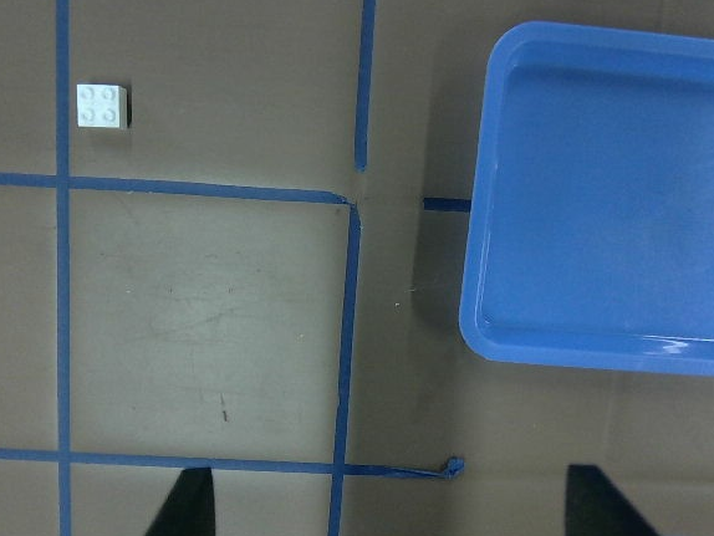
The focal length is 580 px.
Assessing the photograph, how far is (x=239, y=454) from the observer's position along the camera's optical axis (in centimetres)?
51.3

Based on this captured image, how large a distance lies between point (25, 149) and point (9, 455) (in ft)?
0.881

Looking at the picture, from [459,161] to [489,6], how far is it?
0.409ft

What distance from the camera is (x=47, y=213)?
475mm

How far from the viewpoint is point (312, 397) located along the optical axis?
0.507 m

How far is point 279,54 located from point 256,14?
0.035 meters

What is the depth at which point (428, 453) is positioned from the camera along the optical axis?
518 millimetres

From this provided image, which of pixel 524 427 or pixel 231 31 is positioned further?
pixel 524 427

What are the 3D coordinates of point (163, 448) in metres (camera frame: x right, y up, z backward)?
(-0.172, -0.160, -0.510)

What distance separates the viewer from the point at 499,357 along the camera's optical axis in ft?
1.544

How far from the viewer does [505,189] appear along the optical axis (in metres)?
0.479

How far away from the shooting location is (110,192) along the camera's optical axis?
0.475 m

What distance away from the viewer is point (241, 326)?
0.496 m

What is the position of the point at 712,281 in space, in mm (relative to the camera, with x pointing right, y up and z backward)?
(306, -12, -499)

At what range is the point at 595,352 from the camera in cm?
47.4

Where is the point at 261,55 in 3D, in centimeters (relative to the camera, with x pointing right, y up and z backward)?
(-7.7, 17.2, -46.3)

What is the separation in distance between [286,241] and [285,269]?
2.3 cm

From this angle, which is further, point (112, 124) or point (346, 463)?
point (346, 463)

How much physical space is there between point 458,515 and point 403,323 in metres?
0.187

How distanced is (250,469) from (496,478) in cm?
22.2
